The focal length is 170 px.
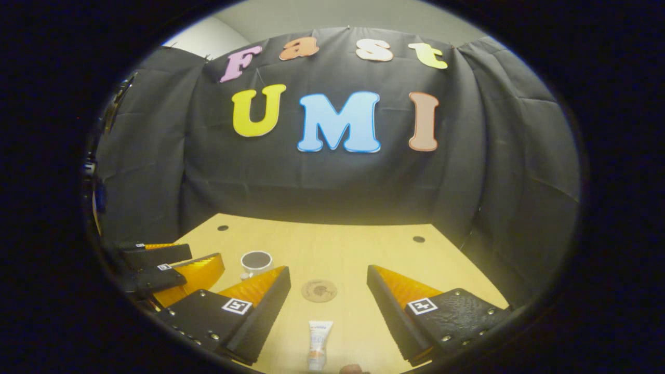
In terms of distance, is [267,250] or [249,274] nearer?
[249,274]

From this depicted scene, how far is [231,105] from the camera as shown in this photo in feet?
2.18

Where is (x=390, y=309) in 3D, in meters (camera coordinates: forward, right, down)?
(0.074, 0.035, 0.082)

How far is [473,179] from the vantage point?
1.971ft

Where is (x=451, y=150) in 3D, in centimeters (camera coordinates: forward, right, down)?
(60.1, 53.7, -21.3)

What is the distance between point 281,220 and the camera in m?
0.78

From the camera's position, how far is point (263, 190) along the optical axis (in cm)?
75.5

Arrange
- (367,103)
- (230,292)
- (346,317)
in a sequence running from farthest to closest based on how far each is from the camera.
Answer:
(367,103) > (346,317) > (230,292)

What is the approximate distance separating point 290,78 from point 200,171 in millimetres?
773

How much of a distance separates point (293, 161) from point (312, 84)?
429mm

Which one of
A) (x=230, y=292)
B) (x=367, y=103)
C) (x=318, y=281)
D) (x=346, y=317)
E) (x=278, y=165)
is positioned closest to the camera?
(x=230, y=292)

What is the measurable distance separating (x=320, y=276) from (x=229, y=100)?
1.02 meters

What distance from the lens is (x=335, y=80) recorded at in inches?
23.69

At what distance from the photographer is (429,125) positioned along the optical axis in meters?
0.59

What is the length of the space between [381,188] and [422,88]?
0.59m

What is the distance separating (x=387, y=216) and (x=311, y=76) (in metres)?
0.84

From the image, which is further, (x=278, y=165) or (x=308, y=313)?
(x=278, y=165)

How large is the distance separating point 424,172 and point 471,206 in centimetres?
35.3

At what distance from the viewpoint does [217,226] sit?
2.059 feet

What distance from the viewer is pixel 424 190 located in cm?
68.5

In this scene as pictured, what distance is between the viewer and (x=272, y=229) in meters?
0.66

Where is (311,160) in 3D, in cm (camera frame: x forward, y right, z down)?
(70.5, -9.1, -15.6)

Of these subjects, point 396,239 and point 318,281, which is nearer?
point 318,281
